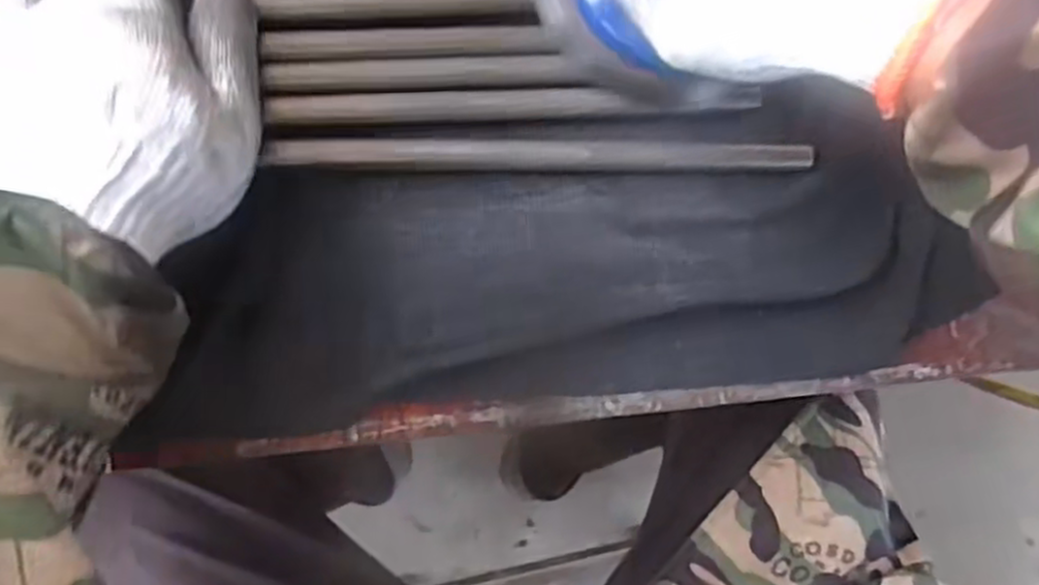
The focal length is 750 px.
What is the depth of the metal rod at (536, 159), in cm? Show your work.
Opposite edges: (263, 155), (813, 155)
Physical size ~ 25.8 cm
Size in pixels = 813 - 263 = 550 px
Distance from the camera = focal length * physical size / size in pixels = 750 * 25.8 / 550 = 35.2 cm
